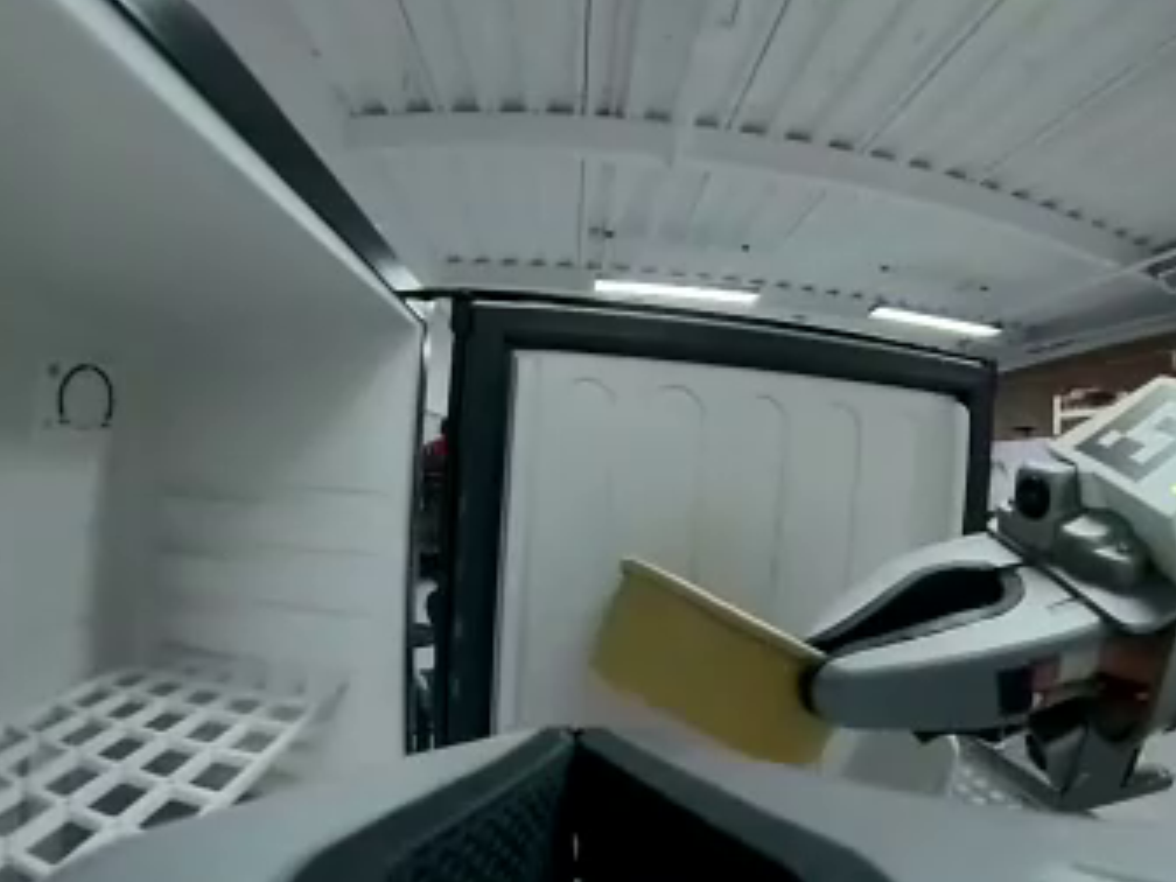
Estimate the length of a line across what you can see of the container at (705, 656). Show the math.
Real size ≈ 8.4 cm
Opposite edges: (602, 617), (812, 714)
Size in the image = √((812 − 602)² + (714 − 617)²) = 231 px
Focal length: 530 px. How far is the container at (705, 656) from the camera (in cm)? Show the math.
Distance from the camera = focal length × real size ÷ size in the image = 530 × 8.4 ÷ 231 = 19.3 cm
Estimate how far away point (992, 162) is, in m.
2.253
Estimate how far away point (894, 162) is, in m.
2.484
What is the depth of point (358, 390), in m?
0.323
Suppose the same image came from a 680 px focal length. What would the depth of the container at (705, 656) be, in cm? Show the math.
Distance from the camera = focal length × real size ÷ size in the image = 680 × 8.4 ÷ 231 = 24.7 cm
